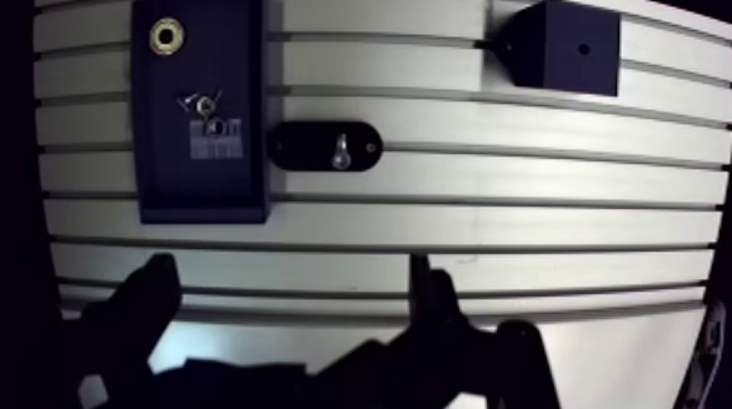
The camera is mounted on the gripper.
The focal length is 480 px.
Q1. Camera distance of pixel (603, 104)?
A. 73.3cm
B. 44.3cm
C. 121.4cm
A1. B.

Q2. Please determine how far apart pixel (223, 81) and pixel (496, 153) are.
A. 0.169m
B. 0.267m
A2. B.

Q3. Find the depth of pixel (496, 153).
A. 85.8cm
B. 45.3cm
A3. B.

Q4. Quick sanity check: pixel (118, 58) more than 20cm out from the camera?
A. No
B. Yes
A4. B.

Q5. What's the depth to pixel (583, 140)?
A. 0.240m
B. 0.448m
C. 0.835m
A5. B.

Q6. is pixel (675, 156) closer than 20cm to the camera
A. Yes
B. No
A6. B.

